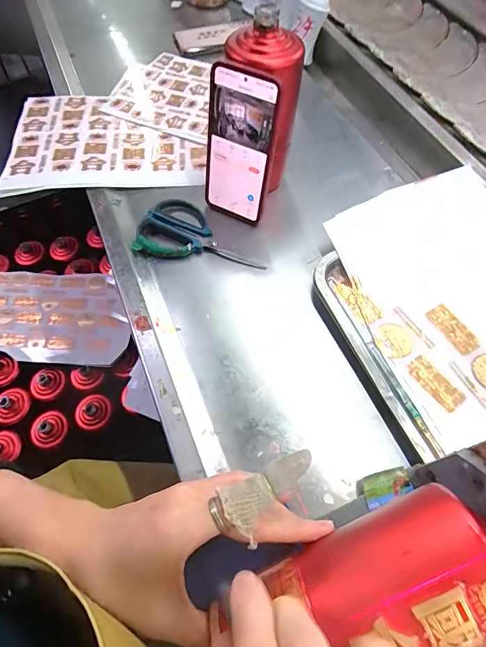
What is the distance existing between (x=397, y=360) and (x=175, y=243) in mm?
291

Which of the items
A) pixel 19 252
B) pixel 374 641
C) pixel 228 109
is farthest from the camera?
pixel 19 252

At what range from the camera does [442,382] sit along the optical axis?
1.302 ft

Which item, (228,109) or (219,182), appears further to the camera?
(219,182)

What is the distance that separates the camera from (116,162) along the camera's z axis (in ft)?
1.822

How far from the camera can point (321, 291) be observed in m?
0.429

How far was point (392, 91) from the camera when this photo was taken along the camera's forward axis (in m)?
0.630

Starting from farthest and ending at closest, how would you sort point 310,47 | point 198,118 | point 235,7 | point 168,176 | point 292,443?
point 235,7 → point 310,47 → point 198,118 → point 168,176 → point 292,443

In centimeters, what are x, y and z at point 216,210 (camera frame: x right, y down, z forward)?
(-3.5, -15.2, 52.3)

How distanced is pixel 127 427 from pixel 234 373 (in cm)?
57.2

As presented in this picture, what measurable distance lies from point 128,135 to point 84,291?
0.453 m

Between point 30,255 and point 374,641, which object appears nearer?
point 374,641

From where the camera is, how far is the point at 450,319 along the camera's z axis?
0.432 meters

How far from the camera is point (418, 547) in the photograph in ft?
0.729

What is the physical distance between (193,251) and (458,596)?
39.9 centimetres

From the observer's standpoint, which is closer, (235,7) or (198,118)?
(198,118)

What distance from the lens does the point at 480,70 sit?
656 mm

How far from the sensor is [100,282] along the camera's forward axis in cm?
94.2

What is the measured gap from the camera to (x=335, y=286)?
1.490 feet

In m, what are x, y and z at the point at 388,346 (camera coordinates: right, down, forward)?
(0.156, 0.025, 0.419)

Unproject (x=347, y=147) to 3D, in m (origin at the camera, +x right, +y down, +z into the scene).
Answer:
(0.156, -0.262, 0.583)

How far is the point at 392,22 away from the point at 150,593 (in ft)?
3.104

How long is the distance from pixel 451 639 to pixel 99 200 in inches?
21.39
